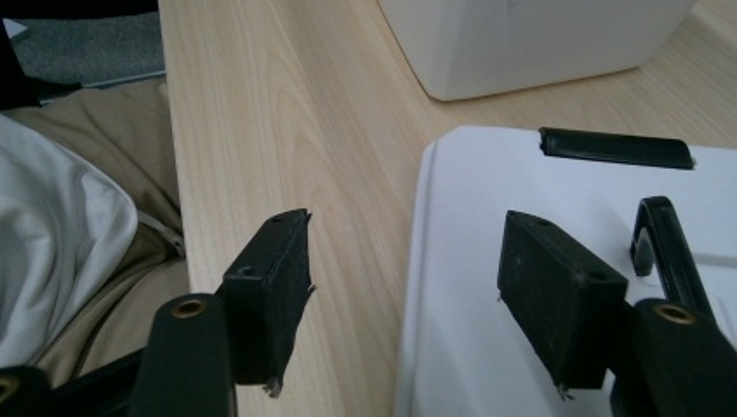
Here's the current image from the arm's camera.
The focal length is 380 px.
What is the true 3D distance from the black latch seen at column 614, row 146 to the black handle seen at column 661, row 238? In cm, please.
=> 8.4 centimetres
Compare the depth of the black latch seen at column 614, row 146 and the black handle seen at column 661, row 238. Which is farther?
=> the black latch
Can u tell how long the black latch seen at column 614, row 146 is
In cm, please.
=> 7.0 centimetres
